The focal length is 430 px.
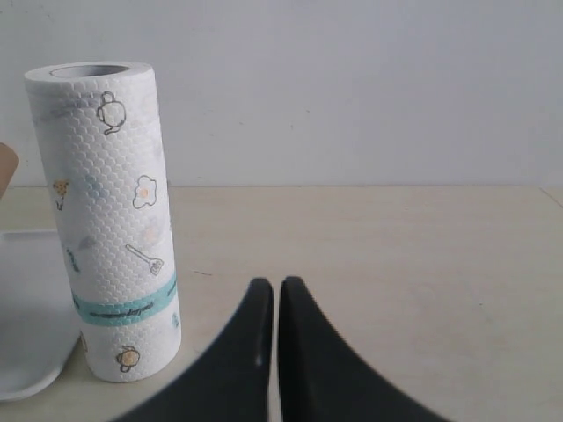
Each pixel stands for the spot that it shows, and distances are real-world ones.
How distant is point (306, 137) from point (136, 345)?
41.7cm

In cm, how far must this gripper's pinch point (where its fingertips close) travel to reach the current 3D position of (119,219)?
21.8

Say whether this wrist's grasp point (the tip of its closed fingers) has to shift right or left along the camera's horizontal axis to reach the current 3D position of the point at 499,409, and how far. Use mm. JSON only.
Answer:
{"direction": "right", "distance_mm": 168}

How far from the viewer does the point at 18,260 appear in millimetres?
530

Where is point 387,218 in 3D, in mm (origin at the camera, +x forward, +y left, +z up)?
(613, -152, -37)

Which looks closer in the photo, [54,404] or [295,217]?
[54,404]

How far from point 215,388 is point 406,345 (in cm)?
36.7

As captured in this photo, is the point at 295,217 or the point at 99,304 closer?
the point at 99,304

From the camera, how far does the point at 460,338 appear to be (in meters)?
0.401

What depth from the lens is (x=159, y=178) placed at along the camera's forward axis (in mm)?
325

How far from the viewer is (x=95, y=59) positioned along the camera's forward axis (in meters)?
0.636

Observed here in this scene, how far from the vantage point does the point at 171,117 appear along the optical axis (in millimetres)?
672

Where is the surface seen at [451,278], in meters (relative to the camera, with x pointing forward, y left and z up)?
(0.485, -0.191, -0.096)

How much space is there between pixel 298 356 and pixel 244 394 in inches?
0.65

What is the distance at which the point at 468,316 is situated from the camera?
16.86 inches

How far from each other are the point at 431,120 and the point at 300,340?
0.632 meters

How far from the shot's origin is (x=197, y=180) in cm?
72.2

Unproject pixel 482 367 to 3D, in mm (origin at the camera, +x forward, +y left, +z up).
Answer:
(371, -171, -148)

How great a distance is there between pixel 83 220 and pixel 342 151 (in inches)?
18.07

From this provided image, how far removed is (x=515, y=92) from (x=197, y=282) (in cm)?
52.0

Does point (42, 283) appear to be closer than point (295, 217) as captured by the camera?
Yes

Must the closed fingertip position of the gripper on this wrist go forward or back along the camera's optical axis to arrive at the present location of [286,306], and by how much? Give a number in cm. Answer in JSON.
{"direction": "back", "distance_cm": 2.1}

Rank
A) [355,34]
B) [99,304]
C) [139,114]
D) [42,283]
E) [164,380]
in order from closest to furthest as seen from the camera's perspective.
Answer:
[139,114]
[99,304]
[164,380]
[42,283]
[355,34]

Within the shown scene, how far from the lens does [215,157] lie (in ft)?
2.300

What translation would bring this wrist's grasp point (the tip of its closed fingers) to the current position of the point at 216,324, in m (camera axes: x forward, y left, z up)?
(0.305, 0.061, -0.098)

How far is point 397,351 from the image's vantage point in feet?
1.275

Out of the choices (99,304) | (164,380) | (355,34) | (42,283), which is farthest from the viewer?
(355,34)
